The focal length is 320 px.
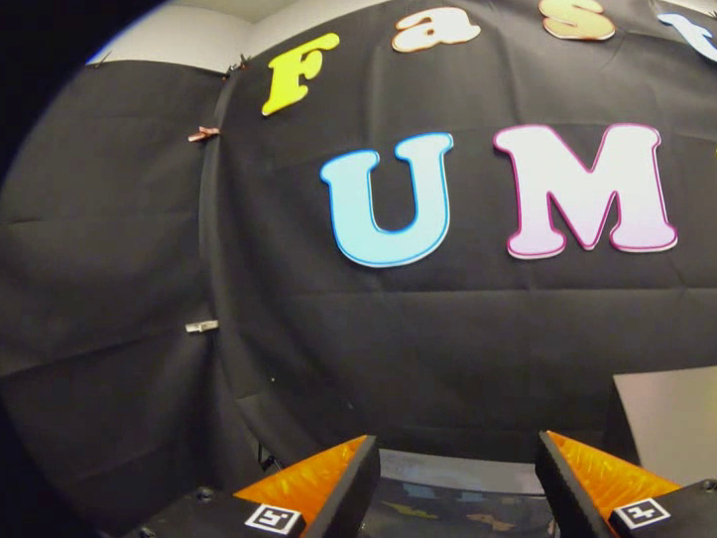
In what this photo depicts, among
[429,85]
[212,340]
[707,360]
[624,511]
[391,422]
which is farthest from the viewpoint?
[212,340]

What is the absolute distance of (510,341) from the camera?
586mm

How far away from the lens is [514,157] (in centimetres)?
55.6

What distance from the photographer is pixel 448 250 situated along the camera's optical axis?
2.103 feet

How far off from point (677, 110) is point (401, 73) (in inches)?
25.59

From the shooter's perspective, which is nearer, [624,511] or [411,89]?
[624,511]

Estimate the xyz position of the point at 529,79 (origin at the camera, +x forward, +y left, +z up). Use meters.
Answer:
(0.521, -0.314, 0.492)

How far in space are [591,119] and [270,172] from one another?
82.1 cm

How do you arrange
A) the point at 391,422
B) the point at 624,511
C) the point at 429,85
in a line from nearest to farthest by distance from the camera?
the point at 624,511, the point at 429,85, the point at 391,422

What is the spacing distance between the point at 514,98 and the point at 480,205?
292 mm

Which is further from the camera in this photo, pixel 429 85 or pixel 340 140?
pixel 340 140

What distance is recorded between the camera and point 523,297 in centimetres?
56.7

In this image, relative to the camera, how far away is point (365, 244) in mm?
740

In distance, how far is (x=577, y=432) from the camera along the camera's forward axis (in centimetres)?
50.6

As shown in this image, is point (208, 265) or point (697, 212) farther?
point (208, 265)

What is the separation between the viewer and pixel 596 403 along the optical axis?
0.486m

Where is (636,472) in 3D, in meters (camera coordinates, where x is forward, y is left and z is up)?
(0.060, -0.092, -0.084)

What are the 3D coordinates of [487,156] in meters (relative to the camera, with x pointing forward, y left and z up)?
(0.584, -0.240, 0.269)

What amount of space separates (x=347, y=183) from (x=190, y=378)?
2.722 ft

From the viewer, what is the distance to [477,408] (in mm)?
631

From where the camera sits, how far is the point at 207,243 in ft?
3.377

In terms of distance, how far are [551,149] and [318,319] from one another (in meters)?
0.703

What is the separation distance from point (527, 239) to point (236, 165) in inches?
36.01
